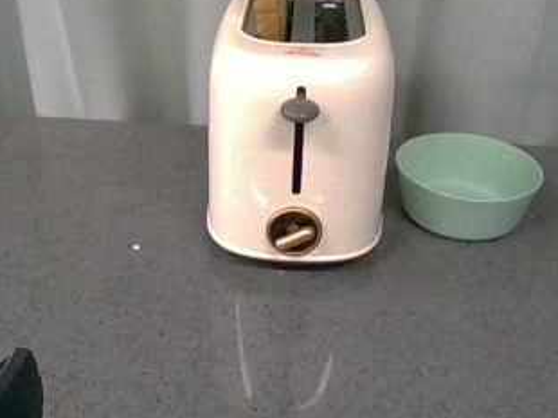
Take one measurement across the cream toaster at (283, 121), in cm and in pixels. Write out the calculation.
Real size ≈ 12.4 cm
Edge pixels: (209, 121), (389, 123)
Size in the image = √((389 - 209)² + (123 - 121)²) = 180 px
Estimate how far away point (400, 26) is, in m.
0.707
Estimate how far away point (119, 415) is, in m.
0.420
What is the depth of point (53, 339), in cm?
47.8
